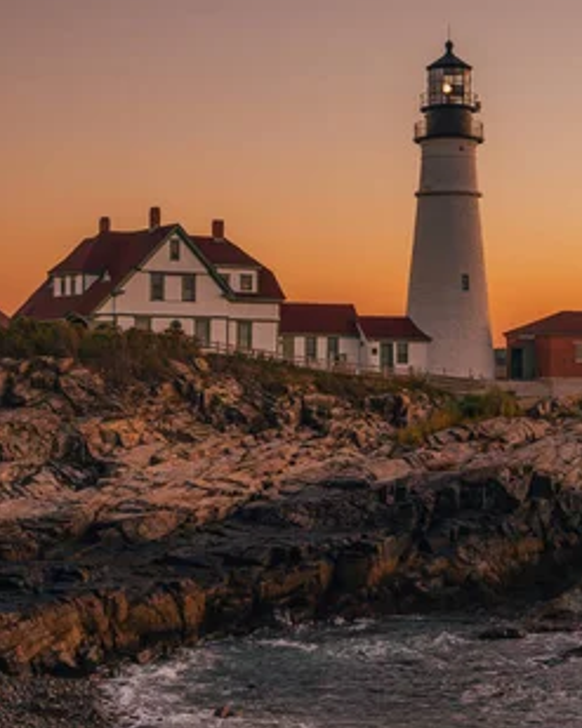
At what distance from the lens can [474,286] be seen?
73.4 m

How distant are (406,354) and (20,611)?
42.2m

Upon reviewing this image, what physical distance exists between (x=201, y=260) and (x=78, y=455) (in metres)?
21.7

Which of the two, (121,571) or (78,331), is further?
(78,331)

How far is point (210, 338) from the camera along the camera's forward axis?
6918cm

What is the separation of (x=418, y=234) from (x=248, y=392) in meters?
19.7

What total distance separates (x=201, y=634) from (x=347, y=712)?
30.6 feet

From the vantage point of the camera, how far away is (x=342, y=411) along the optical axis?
5835cm

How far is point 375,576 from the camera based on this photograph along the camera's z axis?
43.1 meters

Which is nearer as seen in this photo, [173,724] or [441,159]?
[173,724]

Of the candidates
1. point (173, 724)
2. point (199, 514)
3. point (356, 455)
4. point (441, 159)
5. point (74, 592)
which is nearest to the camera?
point (173, 724)

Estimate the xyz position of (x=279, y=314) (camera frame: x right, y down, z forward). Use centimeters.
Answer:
(-66, -287, 7186)

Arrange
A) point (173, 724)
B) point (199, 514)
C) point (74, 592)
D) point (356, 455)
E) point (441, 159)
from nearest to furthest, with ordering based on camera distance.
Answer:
point (173, 724) → point (74, 592) → point (199, 514) → point (356, 455) → point (441, 159)

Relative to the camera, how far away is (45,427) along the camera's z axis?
166ft

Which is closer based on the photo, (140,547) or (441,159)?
(140,547)

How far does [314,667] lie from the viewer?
35.0 m

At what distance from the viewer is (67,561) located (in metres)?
39.5

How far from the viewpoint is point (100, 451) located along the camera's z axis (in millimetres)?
49700

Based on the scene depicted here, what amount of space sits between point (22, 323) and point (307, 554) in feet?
87.2

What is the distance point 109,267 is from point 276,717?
4381cm

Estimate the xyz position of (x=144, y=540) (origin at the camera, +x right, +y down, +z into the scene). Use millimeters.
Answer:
(-5027, 6095, 41927)

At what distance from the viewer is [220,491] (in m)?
45.7

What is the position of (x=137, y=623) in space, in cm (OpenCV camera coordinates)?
(-469, 794, 3710)
